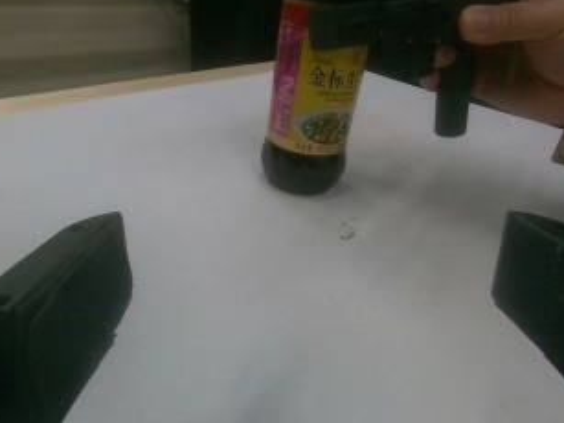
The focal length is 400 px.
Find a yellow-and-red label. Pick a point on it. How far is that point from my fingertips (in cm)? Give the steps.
Where the fingertips would meet: pixel (306, 229), depth ≈ 11.4 cm
Yellow-and-red label: pixel (316, 87), depth ≈ 25.6 cm
Ahead = object depth - fingertip depth = 25.6 - 11.4 = 14.2 cm
Right of the fingertips ≈ 1.9 cm
Down from the fingertips ≈ -8.1 cm
Straight-line distance = √(ahead² + right² + down²) = √(14.2² + 1.9² + (-8.1)²) = 16.5 cm
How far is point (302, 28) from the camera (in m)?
0.242
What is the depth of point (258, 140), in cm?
37.9
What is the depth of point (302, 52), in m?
0.248
